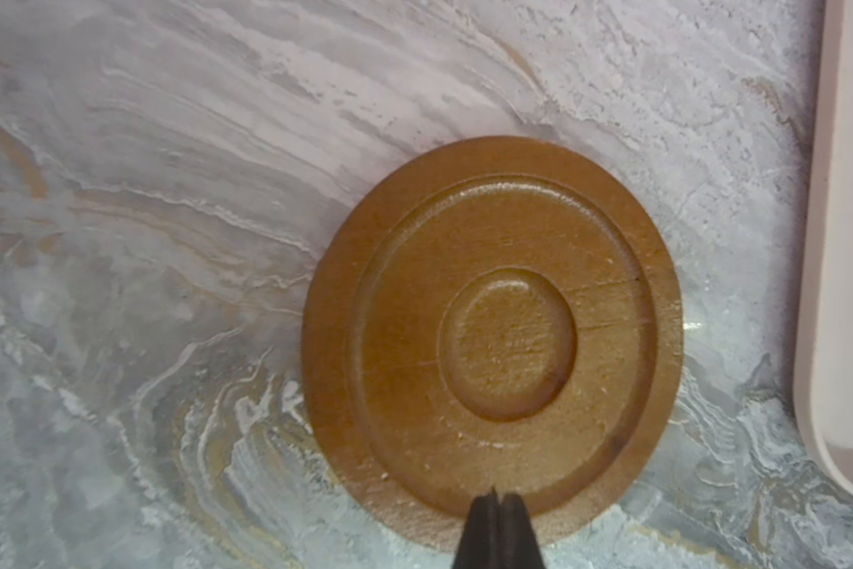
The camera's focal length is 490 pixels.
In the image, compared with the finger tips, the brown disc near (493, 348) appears higher.
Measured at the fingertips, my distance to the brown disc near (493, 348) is 0.051 m.
